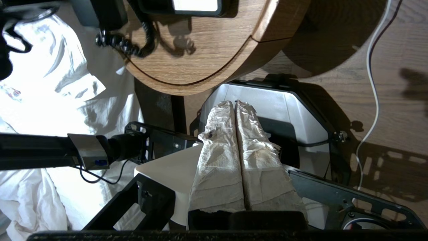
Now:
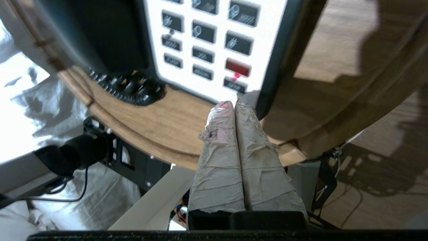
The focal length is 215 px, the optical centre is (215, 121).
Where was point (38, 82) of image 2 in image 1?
[97, 94]
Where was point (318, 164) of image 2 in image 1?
[327, 149]
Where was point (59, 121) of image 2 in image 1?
[106, 132]
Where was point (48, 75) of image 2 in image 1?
[104, 88]
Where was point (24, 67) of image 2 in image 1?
[90, 82]
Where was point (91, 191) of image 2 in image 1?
hidden
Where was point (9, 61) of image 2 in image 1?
[80, 79]
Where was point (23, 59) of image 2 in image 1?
[90, 77]
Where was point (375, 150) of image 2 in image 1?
[393, 145]
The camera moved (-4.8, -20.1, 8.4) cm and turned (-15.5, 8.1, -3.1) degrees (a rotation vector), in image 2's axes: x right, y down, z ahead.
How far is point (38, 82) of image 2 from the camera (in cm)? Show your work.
Same point in image 1: (97, 94)
Lens distortion: small
Without the rotation = (97, 94) rotated by (15.5, -8.1, 3.1) degrees = (45, 16)
Disparity in y = 16 − 82 = -66 px
Pixels from centre = 16 − 121 = -105 px
Depth = (focal length × move down − pixels from centre × move ahead) ÷ disparity = (215 × (-20.1) − (-105) × 8.4) ÷ (-66) = (-4321.5 − (-882)) ÷ (-66) = -3439.5 ÷ (-66) = 52.1 cm
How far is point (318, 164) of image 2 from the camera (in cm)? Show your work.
Same point in image 1: (327, 149)
Lens distortion: small
Without the rotation = (327, 149) rotated by (15.5, -8.1, 3.1) degrees = (291, 95)
Disparity in y = 95 − 164 = -69 px
Pixels from centre = 95 − 121 = -26 px
Depth = (focal length × move down − pixels from centre × move ahead) ÷ disparity = (215 × (-20.1) − (-26) × 8.4) ÷ (-69) = (-4321.5 − (-218.4)) ÷ (-69) = -4103.1 ÷ (-69) = 59.5 cm
